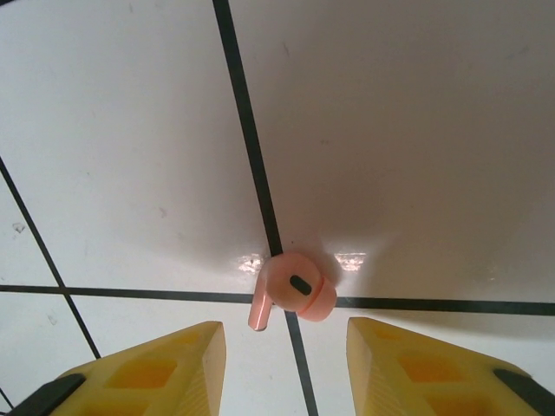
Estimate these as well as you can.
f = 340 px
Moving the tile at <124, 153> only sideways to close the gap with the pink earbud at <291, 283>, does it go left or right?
Right

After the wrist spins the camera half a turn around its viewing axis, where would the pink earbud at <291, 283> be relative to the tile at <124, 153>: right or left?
Left

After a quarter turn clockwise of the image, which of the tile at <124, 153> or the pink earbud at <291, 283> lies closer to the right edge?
The tile

